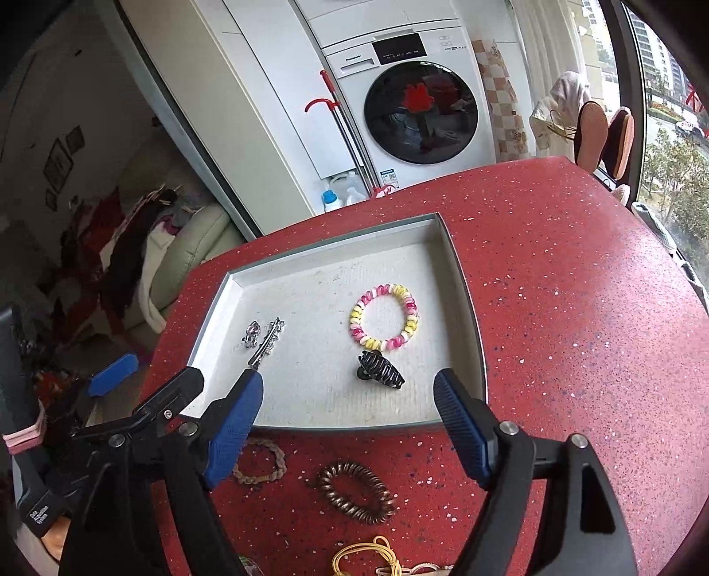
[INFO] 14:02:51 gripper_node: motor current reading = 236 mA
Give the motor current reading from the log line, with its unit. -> 236 mA
What depth does the camera see the tray @ [461, 286] at (centimeters)? -> 21.1 centimeters.
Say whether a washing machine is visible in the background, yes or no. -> Yes, it is.
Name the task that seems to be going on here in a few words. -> Sorting hair accessories and jewellery into a box
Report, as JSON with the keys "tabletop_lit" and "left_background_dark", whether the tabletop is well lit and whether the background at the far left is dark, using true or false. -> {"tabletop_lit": true, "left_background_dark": true}
